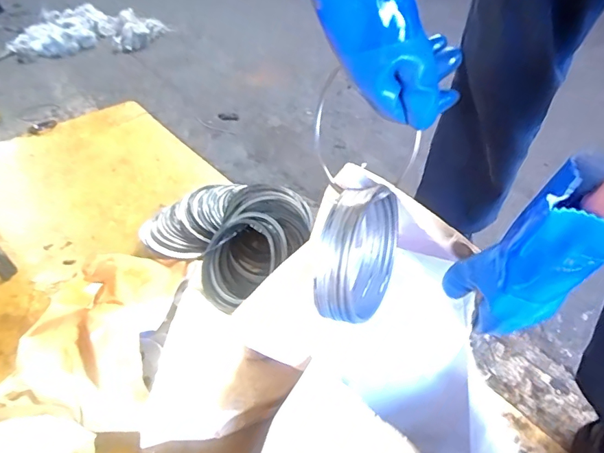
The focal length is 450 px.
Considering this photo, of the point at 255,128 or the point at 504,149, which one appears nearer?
the point at 504,149

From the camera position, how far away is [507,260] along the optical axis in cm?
39.9

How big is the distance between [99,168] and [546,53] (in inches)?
43.98

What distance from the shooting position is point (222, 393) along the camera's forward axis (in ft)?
2.105

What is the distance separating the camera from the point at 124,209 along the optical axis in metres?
1.114

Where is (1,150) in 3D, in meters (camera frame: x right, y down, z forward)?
(-0.904, -0.228, 1.353)

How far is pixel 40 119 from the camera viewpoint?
1470 mm

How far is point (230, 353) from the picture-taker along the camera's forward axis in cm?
70.3

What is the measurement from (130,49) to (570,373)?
182.5 cm

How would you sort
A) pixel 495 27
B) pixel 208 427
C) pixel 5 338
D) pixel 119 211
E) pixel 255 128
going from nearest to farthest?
pixel 495 27 < pixel 208 427 < pixel 5 338 < pixel 119 211 < pixel 255 128

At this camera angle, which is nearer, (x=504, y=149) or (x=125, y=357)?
(x=504, y=149)

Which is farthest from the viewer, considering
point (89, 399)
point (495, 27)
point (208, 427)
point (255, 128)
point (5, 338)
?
point (255, 128)

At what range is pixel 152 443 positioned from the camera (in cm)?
59.5

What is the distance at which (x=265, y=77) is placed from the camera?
154.7 centimetres

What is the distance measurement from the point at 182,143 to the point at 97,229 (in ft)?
1.223

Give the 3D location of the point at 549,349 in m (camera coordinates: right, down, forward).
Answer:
(0.403, 0.201, 0.730)

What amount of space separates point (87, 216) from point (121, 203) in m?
0.084

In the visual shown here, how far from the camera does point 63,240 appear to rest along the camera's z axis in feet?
3.424

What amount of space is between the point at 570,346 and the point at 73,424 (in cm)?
77.2

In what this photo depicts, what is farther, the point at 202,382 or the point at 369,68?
the point at 202,382

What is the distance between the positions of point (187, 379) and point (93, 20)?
1863 mm

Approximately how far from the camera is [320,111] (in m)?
1.345

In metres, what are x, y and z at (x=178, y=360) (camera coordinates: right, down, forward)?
(-0.191, 0.208, 0.697)
